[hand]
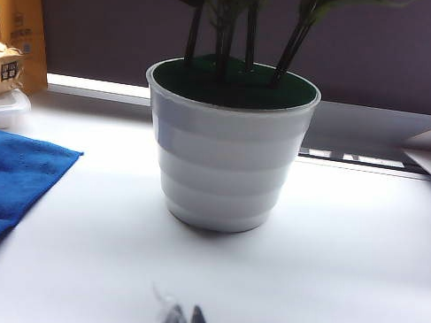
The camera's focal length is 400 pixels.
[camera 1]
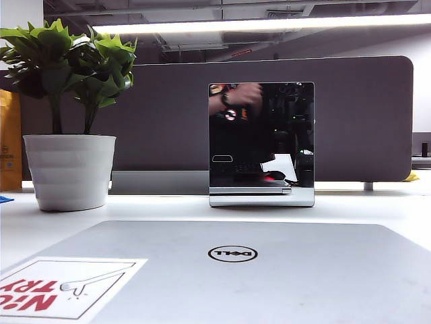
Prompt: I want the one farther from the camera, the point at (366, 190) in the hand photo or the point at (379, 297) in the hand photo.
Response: the point at (366, 190) in the hand photo

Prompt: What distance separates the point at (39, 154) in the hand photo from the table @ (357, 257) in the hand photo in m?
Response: 0.365 meters

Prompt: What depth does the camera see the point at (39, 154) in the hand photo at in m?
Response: 0.475 meters

